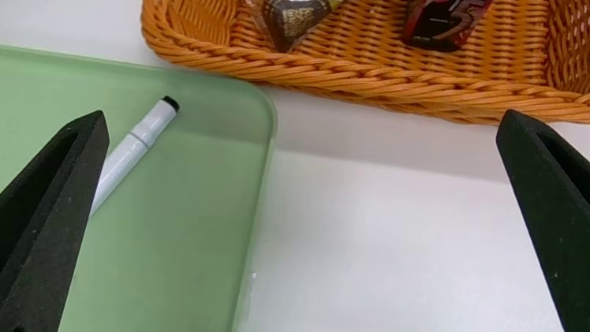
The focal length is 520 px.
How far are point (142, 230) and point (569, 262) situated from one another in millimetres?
278

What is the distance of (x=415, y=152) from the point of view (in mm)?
366

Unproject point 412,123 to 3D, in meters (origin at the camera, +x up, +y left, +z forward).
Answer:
(0.031, -0.083, 0.375)

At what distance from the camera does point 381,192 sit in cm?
35.3

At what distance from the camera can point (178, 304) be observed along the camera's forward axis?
0.316 meters

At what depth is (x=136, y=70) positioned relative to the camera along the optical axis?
366 mm

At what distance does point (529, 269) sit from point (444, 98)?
0.442 ft

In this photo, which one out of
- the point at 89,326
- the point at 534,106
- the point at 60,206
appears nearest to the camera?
the point at 60,206

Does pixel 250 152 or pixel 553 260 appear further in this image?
pixel 250 152

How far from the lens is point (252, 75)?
0.282 meters

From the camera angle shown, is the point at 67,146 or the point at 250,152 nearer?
the point at 67,146

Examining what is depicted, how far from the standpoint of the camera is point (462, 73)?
371 mm

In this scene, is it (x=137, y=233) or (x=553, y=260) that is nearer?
(x=553, y=260)

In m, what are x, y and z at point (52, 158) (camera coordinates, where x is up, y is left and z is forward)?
(0.001, 0.050, 0.101)

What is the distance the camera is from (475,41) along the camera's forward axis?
38.0 cm

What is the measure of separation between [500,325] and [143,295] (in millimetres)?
219

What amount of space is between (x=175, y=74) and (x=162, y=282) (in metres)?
0.148

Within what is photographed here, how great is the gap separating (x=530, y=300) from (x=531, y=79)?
15.0cm

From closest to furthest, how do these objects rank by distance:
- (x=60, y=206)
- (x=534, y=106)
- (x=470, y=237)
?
(x=60, y=206) < (x=534, y=106) < (x=470, y=237)

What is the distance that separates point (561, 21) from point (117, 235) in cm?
34.1

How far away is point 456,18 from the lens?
0.335 m

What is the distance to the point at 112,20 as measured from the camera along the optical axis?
0.393 metres

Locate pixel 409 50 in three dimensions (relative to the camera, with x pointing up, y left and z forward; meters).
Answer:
(0.084, -0.082, 0.377)
